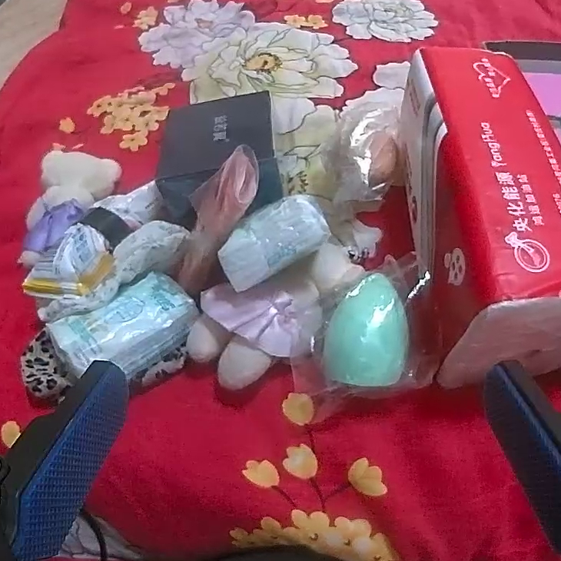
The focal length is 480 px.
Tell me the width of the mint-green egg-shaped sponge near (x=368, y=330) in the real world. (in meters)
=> ~0.038 meters.
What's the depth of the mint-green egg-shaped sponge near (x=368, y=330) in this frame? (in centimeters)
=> ~21.7 centimeters.
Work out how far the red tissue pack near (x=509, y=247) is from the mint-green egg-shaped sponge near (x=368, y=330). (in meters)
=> ~0.075 meters.
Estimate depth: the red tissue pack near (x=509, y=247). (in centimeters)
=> ~18.4 centimeters.
